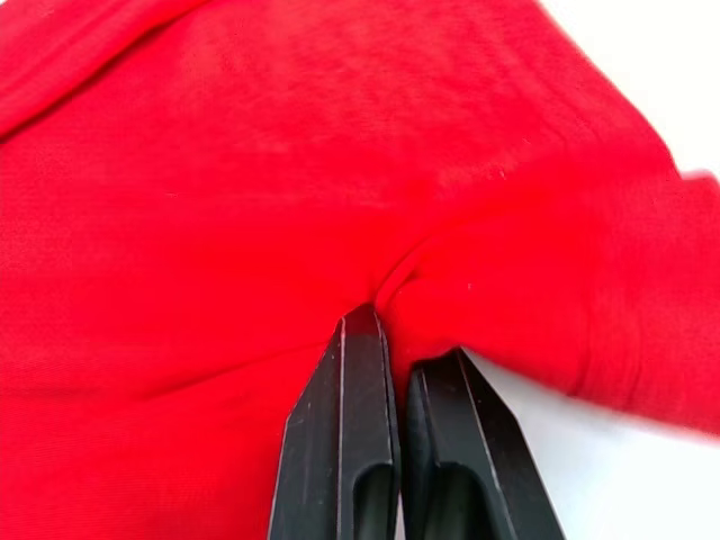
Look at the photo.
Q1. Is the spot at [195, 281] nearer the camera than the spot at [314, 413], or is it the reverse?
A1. The spot at [314, 413]

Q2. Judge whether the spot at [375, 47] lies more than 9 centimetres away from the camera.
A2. Yep

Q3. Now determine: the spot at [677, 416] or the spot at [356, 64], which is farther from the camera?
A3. The spot at [356, 64]

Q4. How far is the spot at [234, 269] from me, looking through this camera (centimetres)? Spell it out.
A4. Ten centimetres

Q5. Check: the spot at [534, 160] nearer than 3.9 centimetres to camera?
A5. Nope

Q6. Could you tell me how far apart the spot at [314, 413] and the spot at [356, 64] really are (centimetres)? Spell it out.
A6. Nine centimetres

